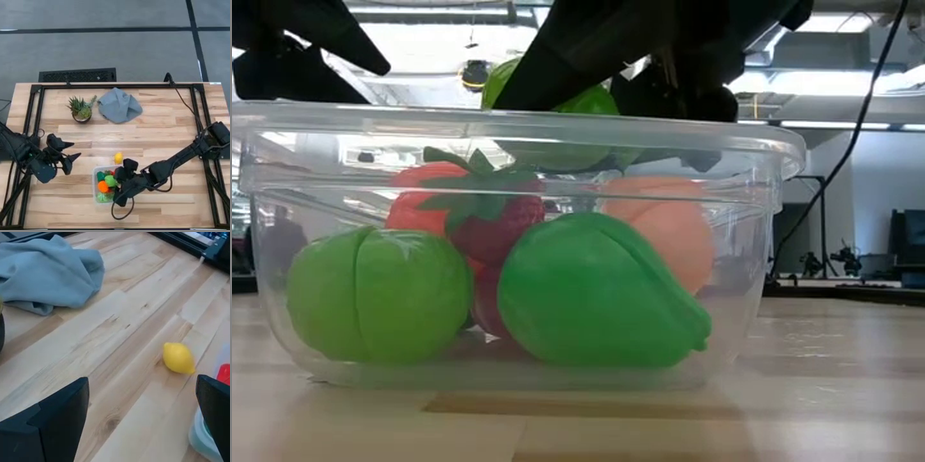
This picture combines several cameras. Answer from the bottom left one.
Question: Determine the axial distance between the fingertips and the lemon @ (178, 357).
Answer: approx. 19.5 cm

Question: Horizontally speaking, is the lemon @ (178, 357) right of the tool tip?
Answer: yes

